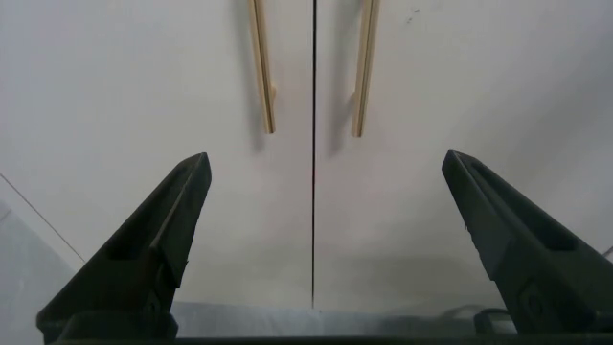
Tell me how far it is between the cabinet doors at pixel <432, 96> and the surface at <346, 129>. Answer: 3.1 in.
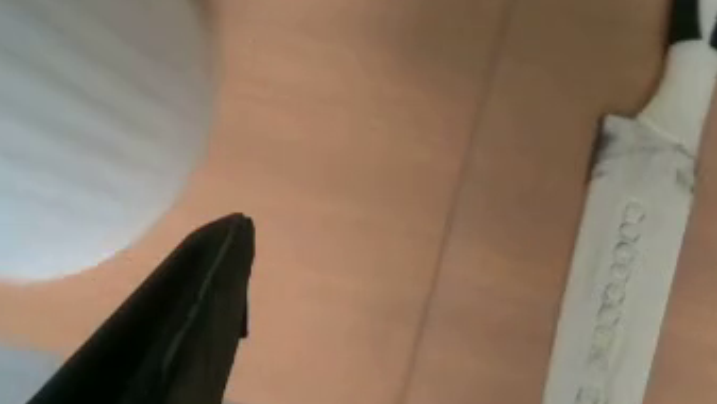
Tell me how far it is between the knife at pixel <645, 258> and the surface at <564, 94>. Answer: 3.4 in.
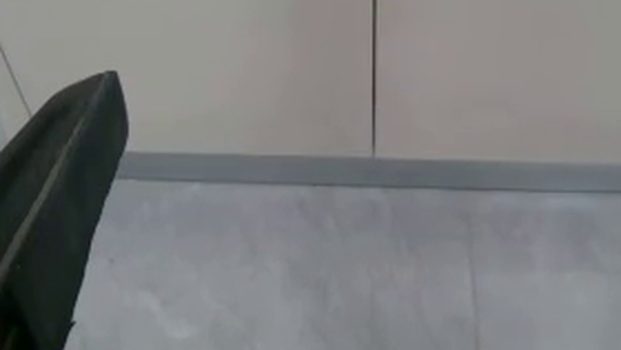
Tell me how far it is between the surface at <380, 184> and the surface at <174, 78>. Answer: 13.1 in.
